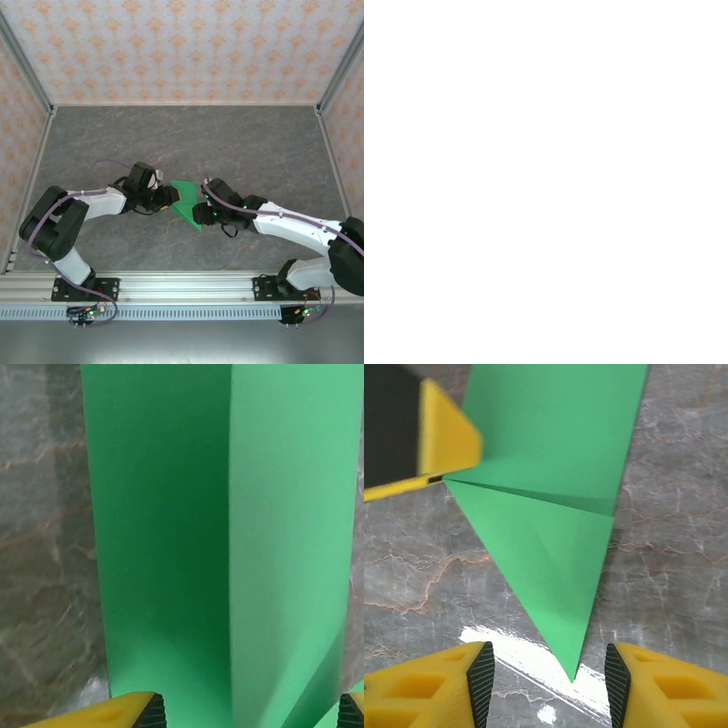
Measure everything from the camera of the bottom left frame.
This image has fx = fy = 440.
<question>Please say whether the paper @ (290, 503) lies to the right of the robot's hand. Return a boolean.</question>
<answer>True</answer>
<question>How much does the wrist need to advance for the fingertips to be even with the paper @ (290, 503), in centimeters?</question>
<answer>That'd be 5.2 centimeters.</answer>
